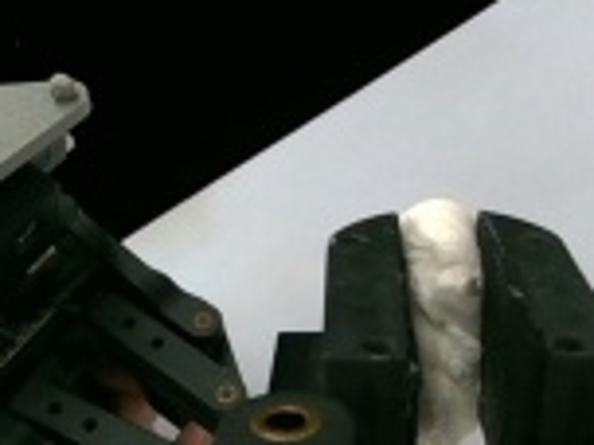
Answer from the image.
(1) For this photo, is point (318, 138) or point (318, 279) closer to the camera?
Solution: point (318, 279)
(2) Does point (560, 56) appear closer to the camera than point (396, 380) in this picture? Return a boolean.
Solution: False
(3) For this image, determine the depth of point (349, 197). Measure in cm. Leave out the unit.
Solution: 40.2
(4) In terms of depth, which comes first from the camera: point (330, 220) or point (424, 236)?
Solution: point (424, 236)
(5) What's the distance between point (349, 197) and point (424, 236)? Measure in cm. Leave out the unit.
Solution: 29.2
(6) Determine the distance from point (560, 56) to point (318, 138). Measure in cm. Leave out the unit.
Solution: 13.6
